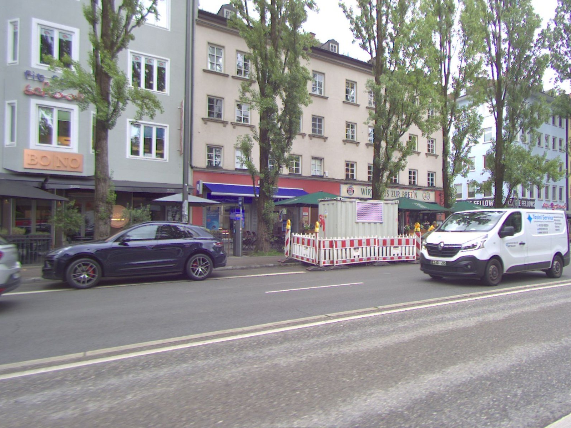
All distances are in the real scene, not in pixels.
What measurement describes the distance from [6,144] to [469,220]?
67.1ft

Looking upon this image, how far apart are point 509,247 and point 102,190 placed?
14035 mm

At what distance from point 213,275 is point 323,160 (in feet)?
57.3

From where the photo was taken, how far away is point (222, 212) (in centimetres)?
2729

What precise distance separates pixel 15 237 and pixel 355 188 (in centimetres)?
2370

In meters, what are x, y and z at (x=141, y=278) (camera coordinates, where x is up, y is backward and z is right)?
(-1.72, -9.95, -4.00)

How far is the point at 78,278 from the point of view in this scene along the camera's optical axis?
28.8 ft

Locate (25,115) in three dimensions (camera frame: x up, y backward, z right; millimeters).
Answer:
(4503, -17309, -12321)

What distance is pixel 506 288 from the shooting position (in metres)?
7.01

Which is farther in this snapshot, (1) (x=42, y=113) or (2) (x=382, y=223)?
(1) (x=42, y=113)

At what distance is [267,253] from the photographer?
1594 cm

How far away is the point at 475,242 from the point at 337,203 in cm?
542

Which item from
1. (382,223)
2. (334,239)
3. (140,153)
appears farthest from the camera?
(140,153)

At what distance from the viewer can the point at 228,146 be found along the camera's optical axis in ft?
74.7

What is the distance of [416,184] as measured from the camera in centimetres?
3065

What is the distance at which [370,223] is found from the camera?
13948 millimetres

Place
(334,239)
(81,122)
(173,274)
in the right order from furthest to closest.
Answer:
(81,122), (334,239), (173,274)

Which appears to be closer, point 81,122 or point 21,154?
point 21,154

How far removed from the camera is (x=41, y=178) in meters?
18.0

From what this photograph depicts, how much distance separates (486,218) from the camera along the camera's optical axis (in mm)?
10752

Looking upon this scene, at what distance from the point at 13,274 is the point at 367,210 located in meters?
11.0

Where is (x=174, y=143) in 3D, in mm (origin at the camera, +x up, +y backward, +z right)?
(3999, -21158, -6569)

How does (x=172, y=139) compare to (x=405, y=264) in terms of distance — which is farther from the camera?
(x=172, y=139)
